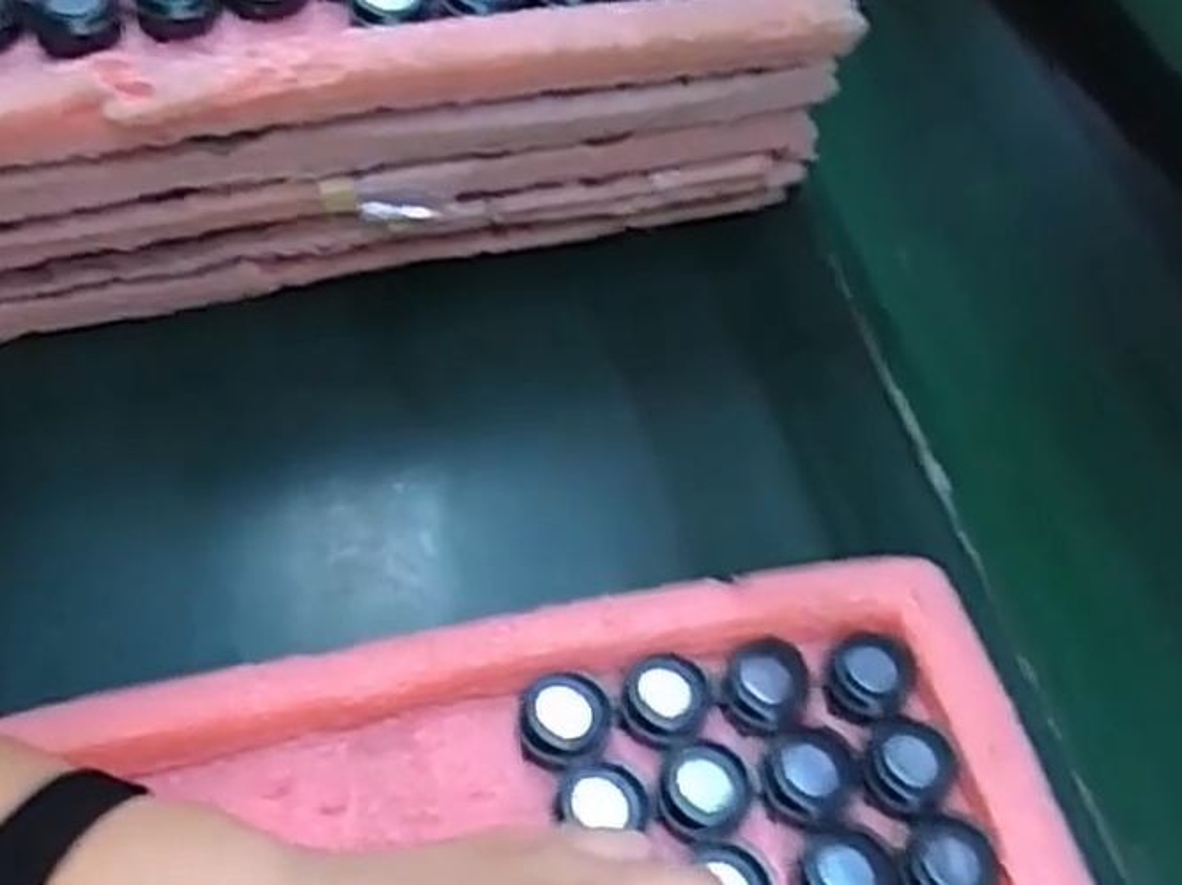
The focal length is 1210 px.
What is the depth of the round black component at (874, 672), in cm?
38.3
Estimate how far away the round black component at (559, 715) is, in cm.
36.5
